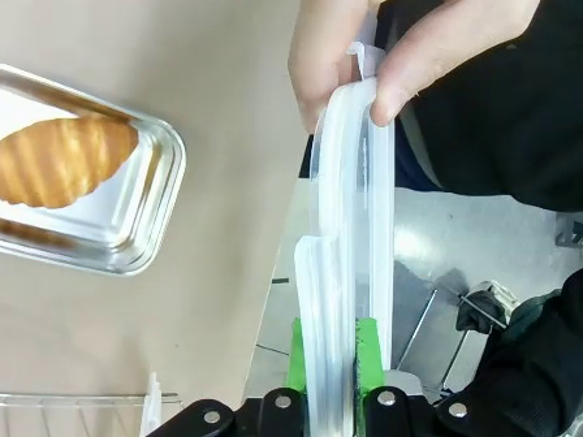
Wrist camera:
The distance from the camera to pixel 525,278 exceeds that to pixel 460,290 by 0.41 metres.
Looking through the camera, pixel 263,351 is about 1.63 metres away.
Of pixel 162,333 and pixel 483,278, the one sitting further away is pixel 483,278.
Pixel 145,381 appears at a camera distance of 0.44 metres.
